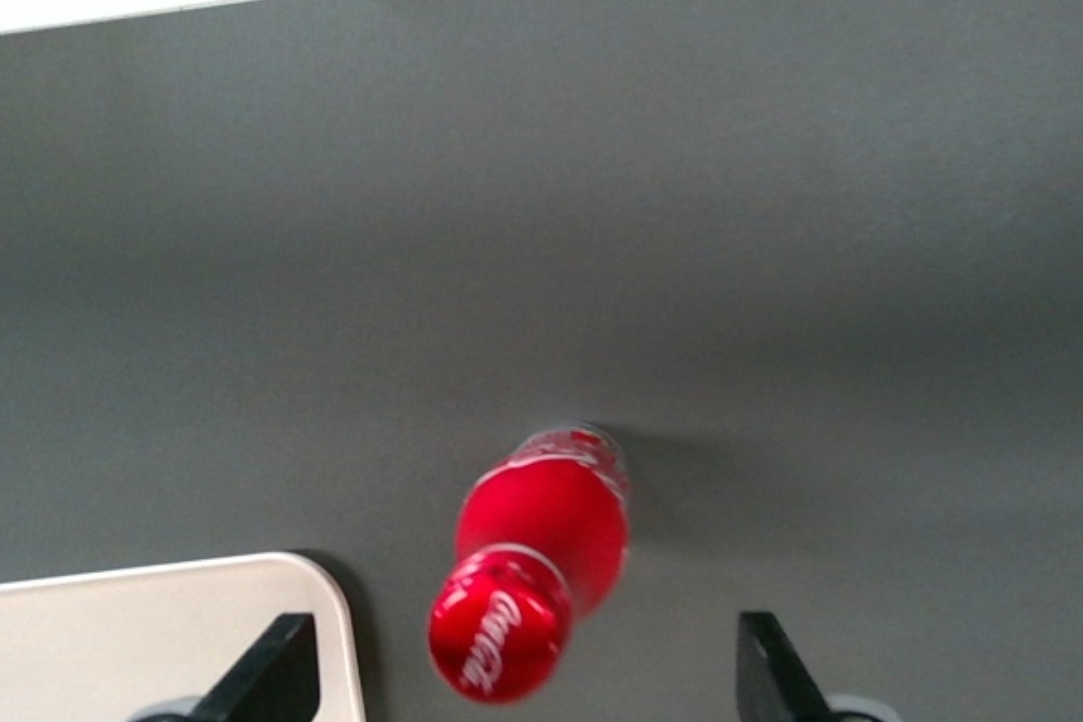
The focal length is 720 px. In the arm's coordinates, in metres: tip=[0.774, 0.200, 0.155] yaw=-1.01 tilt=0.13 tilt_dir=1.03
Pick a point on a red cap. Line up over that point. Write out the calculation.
Red cap: at (501, 621)
Spot straight below the gripper: (519, 625)
Gap right in the image ≈ 0.000 m
Gap up in the image ≈ 0.009 m
Image right, in the arm's axes = (cos(yaw), sin(yaw)) = (cos(-1.01), sin(-1.01)) = (0.532, -0.847)
Image up, in the arm's axes = (-sin(yaw), cos(yaw)) = (0.847, 0.532)
Move = gap right * image right + gap up * image up = 0.000 * (0.532, -0.847) + 0.009 * (0.847, 0.532) = (0.008, 0.005) m
Goal = tip + move = (0.774, 0.200) + (0.008, 0.005) = (0.782, 0.205) m
Distance to move = sqrt(0.008^2 + 0.005^2) = 0.009 m
Lined up before moving (within 0.02 m)? 0.009 < 0.02, so yes
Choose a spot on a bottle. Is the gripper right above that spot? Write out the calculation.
Bottle: at (542, 523)
Spot straight below the gripper: (519, 625)
Gap right in the image ≈ 0.005 m
Gap up in the image ≈ 0.021 m
Image right, in the arm's axes = (cos(yaw), sin(yaw)) = (cos(-1.01), sin(-1.01)) = (0.532, -0.847)
Image up, in the arm's axes = (-sin(yaw), cos(yaw)) = (0.847, 0.532)
Move = gap right * image right + gap up * image up = 0.005 * (0.532, -0.847) + 0.021 * (0.847, 0.532) = (0.020, 0.007) m
Goal = tip + move = (0.774, 0.200) + (0.020, 0.007) = (0.794, 0.207) m
Distance to move = sqrt(0.020^2 + 0.007^2) = 0.021 m
Lined up (within 0.02 m)? 0.021 >= 0.02, so no
